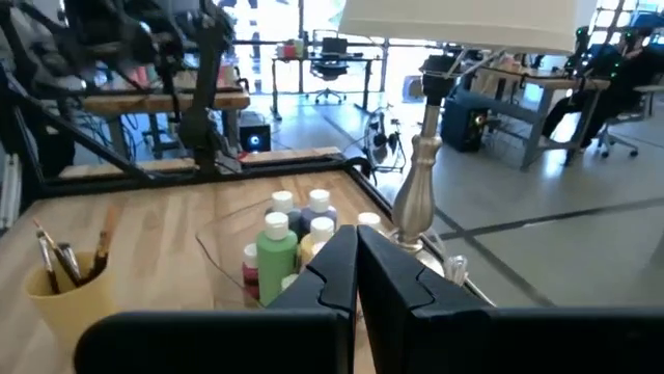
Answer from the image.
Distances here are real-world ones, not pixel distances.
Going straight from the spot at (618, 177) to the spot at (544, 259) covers 1.92 metres.
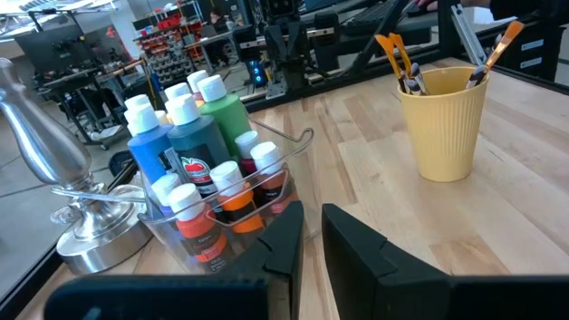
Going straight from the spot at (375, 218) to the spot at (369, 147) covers 0.11 metres.
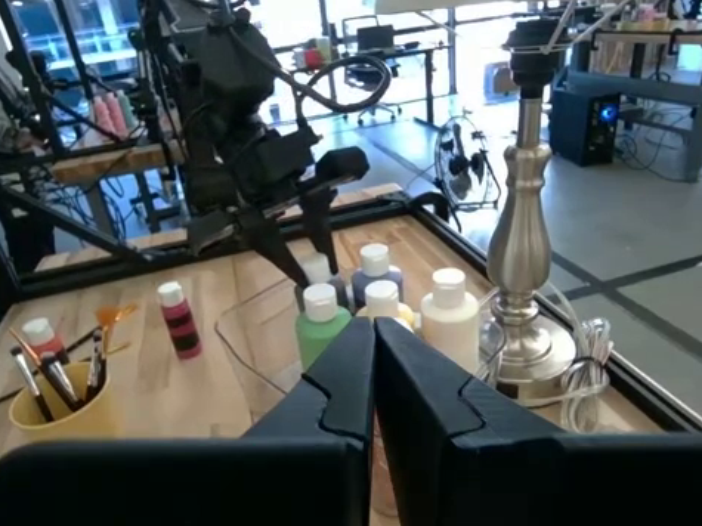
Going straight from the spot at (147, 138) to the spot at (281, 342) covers 1.39 metres.
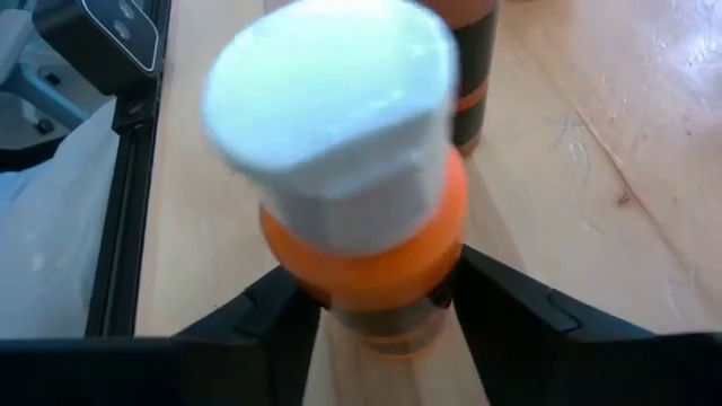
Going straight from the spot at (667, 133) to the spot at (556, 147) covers 0.04 metres.
